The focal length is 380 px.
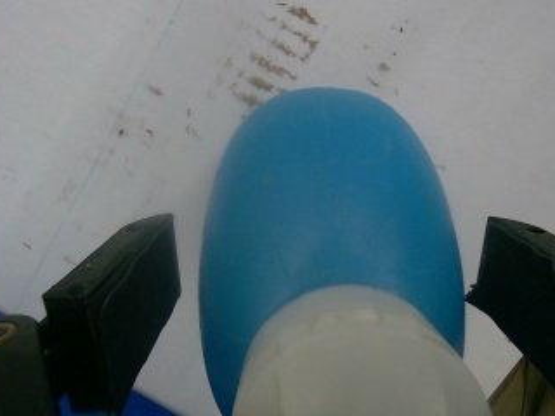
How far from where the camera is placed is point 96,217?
0.767 ft

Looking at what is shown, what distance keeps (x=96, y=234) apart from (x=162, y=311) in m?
0.17

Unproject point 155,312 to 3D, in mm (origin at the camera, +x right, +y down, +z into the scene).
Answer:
(-29, 25, 90)

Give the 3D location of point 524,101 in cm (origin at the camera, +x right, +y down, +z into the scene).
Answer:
(14.7, -6.3, 21.7)

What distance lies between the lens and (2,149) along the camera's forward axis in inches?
9.01

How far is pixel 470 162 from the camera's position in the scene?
0.735 ft

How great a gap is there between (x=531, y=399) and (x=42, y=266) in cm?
46.6

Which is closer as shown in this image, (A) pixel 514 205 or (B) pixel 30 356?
(B) pixel 30 356

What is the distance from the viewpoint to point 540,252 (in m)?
0.08

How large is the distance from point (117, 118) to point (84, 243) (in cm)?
8.0

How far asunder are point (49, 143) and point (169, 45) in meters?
0.09

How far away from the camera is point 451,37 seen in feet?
0.70

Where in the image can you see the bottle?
(330, 208)

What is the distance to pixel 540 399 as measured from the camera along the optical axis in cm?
37.7

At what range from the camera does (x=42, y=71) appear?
0.22 metres

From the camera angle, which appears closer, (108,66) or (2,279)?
(108,66)

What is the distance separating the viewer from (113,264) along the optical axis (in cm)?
7.5

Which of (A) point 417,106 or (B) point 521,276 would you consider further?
(A) point 417,106
